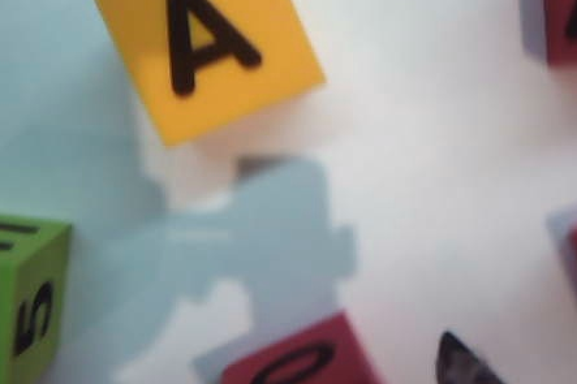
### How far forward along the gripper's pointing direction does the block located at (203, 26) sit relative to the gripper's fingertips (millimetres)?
88 mm

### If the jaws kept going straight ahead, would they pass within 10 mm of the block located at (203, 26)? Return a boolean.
false

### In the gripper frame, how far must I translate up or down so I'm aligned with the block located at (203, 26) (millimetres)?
up: 22 mm

